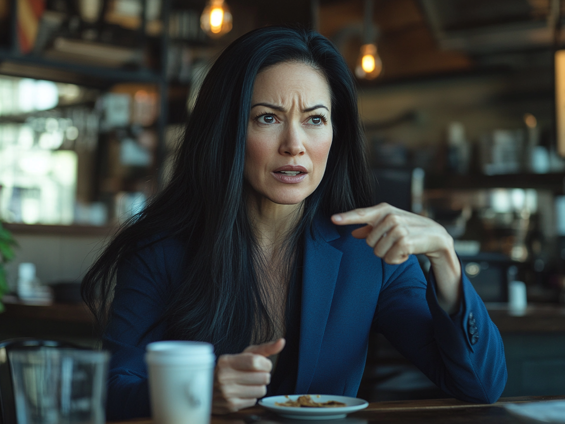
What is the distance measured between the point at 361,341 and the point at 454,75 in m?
4.31

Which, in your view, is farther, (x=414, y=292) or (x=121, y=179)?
(x=121, y=179)

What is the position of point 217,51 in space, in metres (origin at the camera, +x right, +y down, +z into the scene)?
(-0.56, -1.38, 5.32)

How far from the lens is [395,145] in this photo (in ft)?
18.0

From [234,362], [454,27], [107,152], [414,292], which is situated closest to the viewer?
[234,362]

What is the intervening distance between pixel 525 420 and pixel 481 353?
240 millimetres

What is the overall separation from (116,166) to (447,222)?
9.46ft

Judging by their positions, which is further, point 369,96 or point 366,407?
point 369,96

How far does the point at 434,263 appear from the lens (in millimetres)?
1212

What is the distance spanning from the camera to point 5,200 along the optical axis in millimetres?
4329

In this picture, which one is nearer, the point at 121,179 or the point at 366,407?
the point at 366,407

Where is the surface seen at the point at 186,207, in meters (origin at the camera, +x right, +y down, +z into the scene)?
(-0.24, -0.01, 1.55)

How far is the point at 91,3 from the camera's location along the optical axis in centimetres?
433

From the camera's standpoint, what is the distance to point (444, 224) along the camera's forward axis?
468 centimetres

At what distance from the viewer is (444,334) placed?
1241mm

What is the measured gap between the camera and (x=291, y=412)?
97 cm

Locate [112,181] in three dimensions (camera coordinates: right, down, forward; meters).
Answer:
(-1.52, -0.28, 5.51)

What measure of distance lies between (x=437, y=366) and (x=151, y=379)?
722mm

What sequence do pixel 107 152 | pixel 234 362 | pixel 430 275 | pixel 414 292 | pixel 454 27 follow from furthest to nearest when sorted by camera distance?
pixel 107 152 > pixel 454 27 > pixel 414 292 > pixel 430 275 > pixel 234 362

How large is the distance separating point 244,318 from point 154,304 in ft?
0.69

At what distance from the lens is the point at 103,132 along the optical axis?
5.20 metres

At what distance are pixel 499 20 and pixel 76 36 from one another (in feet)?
9.80

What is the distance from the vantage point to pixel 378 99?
5.84 metres
